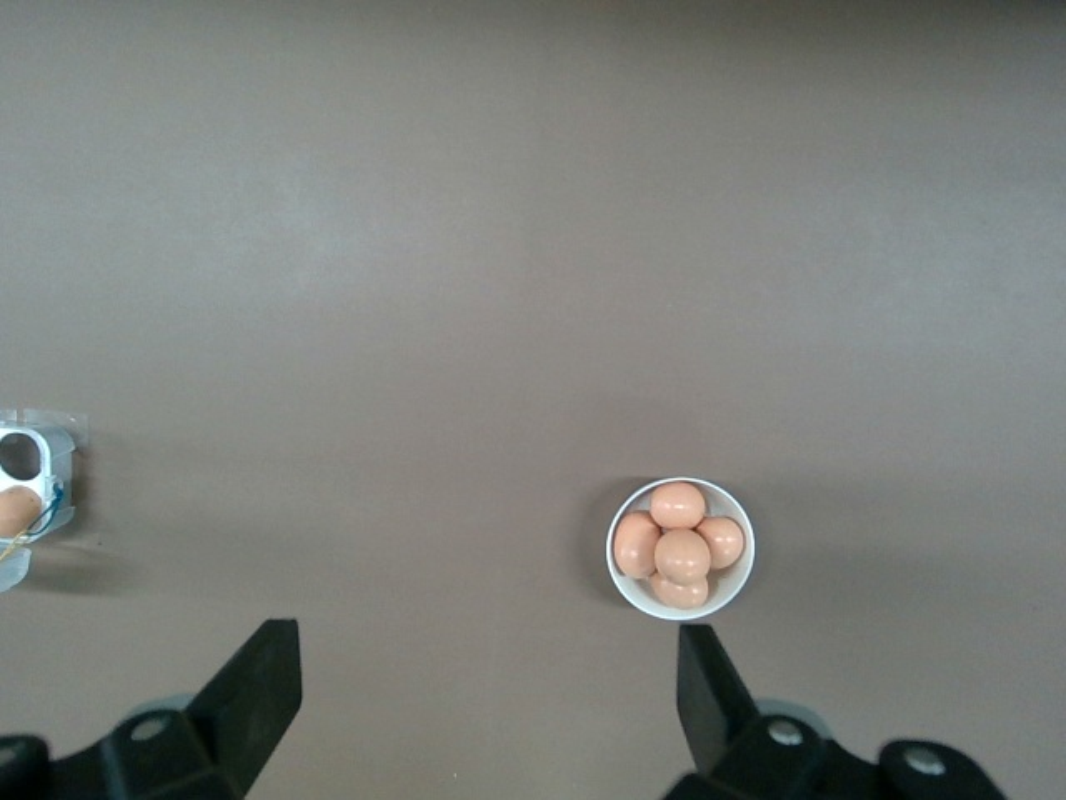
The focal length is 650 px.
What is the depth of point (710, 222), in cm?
52.8
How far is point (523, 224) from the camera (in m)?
0.53
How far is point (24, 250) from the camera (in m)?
0.55
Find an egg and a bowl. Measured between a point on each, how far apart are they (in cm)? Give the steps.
Egg: pixel (638, 532), depth ≈ 51.6 cm
Bowl: pixel (723, 504), depth ≈ 52.9 cm
Difference in the image plane ≈ 7.5 cm
Depth difference = 52.9 - 51.6 = 1.3 cm
Total distance = sqrt(difference in the image plane^2 + depth difference^2) = sqrt(7.5^2 + 1.3^2) = 7.6 cm
